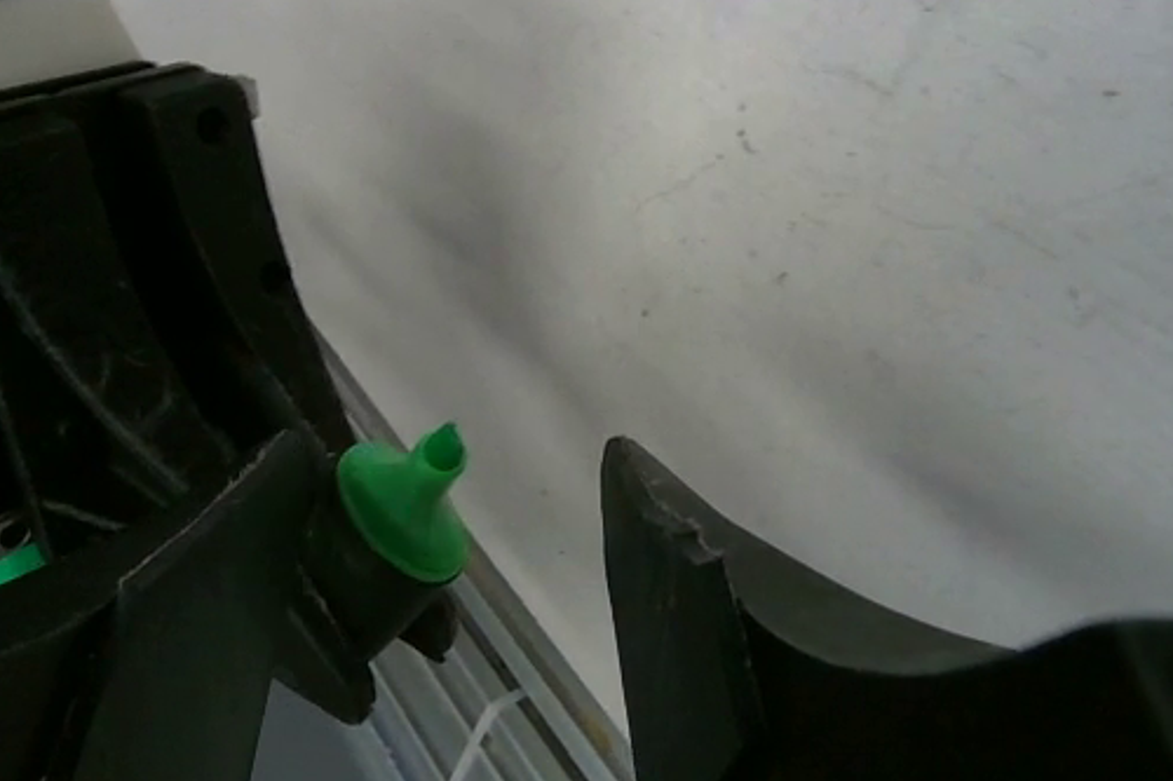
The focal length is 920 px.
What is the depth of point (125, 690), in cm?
7.7
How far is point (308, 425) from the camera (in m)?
0.179
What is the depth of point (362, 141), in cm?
33.9
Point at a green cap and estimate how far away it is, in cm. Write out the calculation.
Position in the image: (392, 491)
Edges: (346, 506), (449, 504)
Size in pixels = √((449 - 346)² + (506 - 504)²) = 103 px
Actual size ≈ 1.7 cm
Depth = focal length · actual size / size in pixels = 920 · 1.7 / 103 = 15.2 cm
